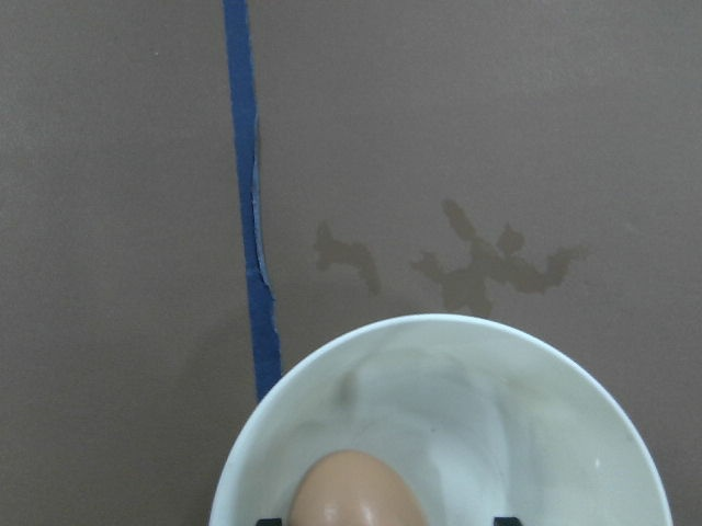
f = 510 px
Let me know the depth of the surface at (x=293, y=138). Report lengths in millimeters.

around 198 mm

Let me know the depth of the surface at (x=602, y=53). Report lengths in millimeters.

around 206 mm

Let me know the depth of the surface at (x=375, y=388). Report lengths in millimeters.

around 176 mm

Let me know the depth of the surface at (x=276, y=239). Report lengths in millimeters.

around 192 mm

